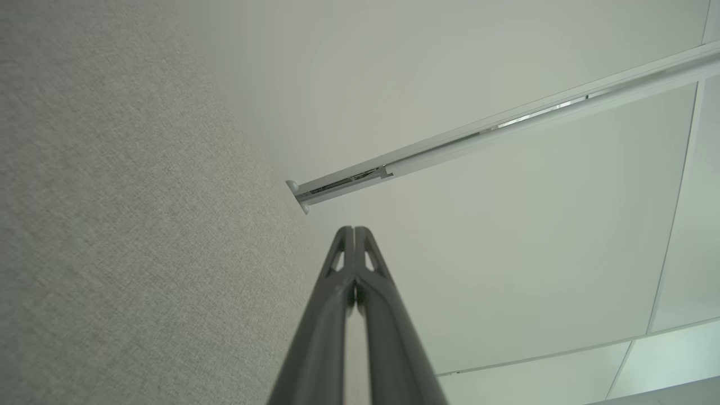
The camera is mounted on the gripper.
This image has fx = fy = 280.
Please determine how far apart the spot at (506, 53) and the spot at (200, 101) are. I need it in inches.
24.7 in
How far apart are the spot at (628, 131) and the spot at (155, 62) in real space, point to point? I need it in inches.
38.0 in
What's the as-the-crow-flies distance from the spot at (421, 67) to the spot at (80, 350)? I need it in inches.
27.1 in
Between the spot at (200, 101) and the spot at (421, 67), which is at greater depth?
the spot at (421, 67)
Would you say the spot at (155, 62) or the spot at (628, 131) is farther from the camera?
the spot at (628, 131)
